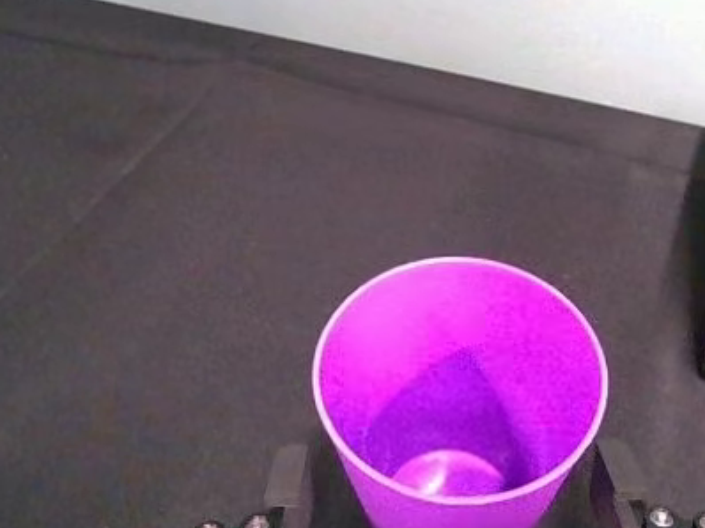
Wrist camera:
[request] So how far away from us is the spot at pixel (381,132) in this picture?
[A] 610 mm [B] 1953 mm [C] 341 mm [D] 1091 mm
[reply] C
[request] For the spot at pixel (206,436) and the purple cup at (459,404), how much farther from the camera is the first?
[A] 5 mm [B] 10 mm [C] 31 mm [D] 17 mm
[reply] C
[request] From this vantage point, how far off is the spot at pixel (489,140)?
[A] 200 mm [B] 330 mm
[reply] B
[request] Quick one: the spot at pixel (537,179) nearer the lens than the spot at pixel (55,383)?
[A] No [B] Yes
[reply] A
[request] Looking at this photo, what's the depth of the spot at pixel (704,449)?
[A] 469 mm [B] 688 mm [C] 320 mm [D] 218 mm
[reply] D
[request] What depth does the camera see the spot at pixel (199,427) at?
[A] 442 mm [B] 814 mm [C] 240 mm [D] 130 mm
[reply] C
